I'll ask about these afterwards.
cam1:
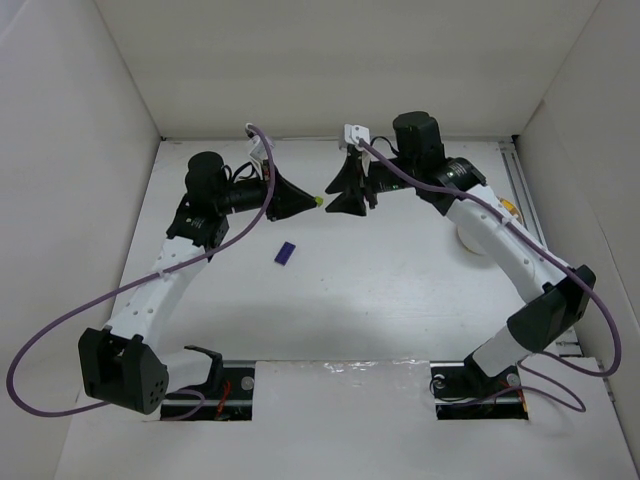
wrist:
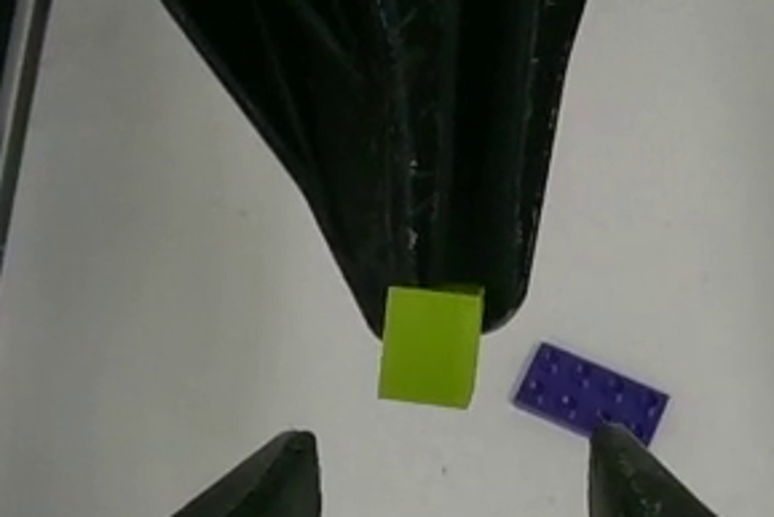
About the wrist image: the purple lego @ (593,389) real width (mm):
33
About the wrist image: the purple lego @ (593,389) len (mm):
64
